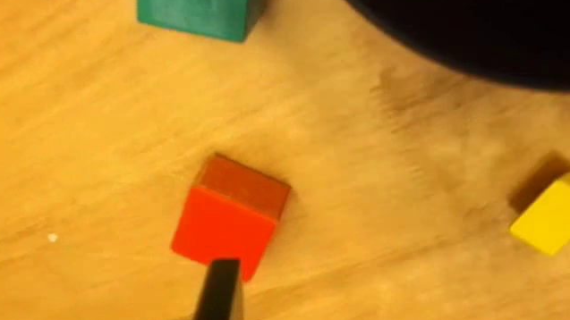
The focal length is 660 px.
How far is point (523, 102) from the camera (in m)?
0.24
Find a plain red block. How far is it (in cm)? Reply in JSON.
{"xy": [235, 200], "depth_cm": 26.0}
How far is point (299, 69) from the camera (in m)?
0.25
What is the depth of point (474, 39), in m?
0.18
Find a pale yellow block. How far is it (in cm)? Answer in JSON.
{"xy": [565, 207], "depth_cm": 24.4}
